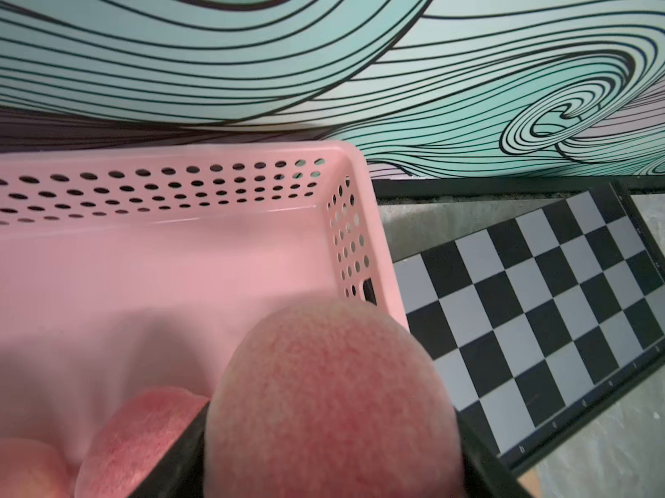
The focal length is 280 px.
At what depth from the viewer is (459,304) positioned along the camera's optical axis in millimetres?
242

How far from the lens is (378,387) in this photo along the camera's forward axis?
6.6 centimetres

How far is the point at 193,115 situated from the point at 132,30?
58 mm

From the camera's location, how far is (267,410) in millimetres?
63

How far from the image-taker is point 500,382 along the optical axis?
0.767ft

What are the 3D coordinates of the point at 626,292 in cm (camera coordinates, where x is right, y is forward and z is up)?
(30.5, 29.9, -4.3)

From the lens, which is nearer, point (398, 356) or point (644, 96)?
point (398, 356)

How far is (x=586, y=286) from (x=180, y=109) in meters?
0.39

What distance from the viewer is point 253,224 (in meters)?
0.25

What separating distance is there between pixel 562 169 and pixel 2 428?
59.6 centimetres

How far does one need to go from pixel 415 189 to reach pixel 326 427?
0.30 metres

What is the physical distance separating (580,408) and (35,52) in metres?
0.45

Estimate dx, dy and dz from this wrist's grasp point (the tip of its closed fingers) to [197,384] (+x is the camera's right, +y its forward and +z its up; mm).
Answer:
(-99, 111, -44)

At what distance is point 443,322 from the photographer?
23.3 centimetres

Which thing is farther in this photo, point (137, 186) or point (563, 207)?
point (563, 207)

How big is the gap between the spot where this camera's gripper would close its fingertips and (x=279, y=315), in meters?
0.04

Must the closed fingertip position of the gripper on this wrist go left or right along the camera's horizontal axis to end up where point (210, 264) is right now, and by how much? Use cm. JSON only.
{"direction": "left", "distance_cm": 9.9}

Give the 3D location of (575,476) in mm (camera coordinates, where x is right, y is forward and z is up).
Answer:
(237, 276, -208)

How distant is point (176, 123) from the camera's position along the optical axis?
0.20 meters

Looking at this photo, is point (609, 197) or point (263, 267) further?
point (609, 197)

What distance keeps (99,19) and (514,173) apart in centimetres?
41.7

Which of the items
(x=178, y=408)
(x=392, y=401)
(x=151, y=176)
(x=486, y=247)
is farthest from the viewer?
(x=486, y=247)

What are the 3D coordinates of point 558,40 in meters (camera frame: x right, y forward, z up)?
(0.156, 0.202, 0.135)

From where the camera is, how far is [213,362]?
0.21 metres

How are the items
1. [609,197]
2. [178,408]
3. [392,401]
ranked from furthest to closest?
[609,197], [178,408], [392,401]

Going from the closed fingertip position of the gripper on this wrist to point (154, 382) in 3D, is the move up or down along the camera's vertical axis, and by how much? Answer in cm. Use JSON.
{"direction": "down", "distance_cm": 4.0}

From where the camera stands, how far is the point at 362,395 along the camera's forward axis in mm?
64
